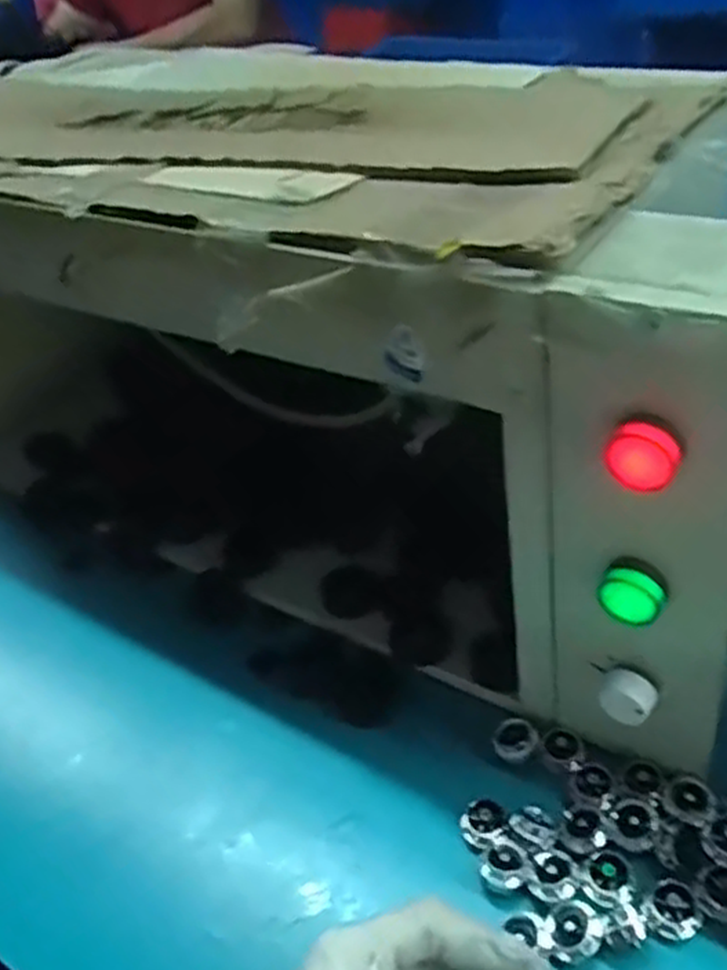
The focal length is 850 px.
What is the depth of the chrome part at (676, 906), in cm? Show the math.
Opposite edges: (672, 878), (673, 943)
Real size ≈ 3.0 cm
Apparent size = √((673 − 672)² + (943 − 878)²) = 65 px
Distance = focal length × real size ÷ apparent size = 850 × 3.0 ÷ 65 = 39.2 cm
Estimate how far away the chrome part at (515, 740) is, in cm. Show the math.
Opposite edges: (491, 740), (540, 740)
Real size ≈ 2.7 cm
Apparent size = 540 − 491 = 49 px
Distance = focal length × real size ÷ apparent size = 850 × 2.7 ÷ 49 = 46.8 cm
